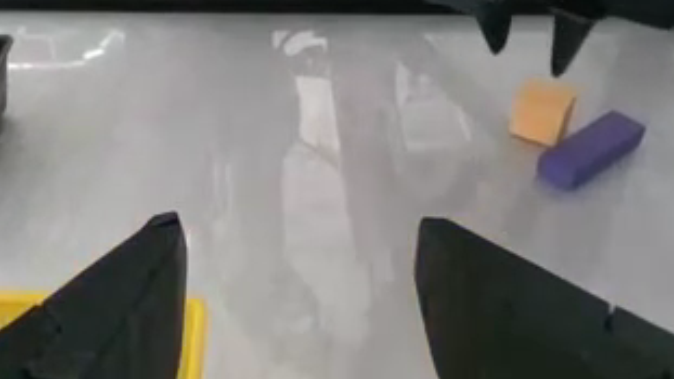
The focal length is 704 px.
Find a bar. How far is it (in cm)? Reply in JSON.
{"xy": [590, 150], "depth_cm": 45.6}
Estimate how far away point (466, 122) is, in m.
0.515
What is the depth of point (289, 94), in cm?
55.0
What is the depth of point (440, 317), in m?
0.095
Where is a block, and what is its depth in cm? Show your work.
Pixel: (538, 116)
Edges: (512, 102), (570, 119)
Apparent size = √((570 - 512)² + (119 - 102)²) = 60 px
Physical size ≈ 3.9 cm
Distance = focal length · physical size / apparent size = 704 · 3.9 / 60 = 45.8 cm
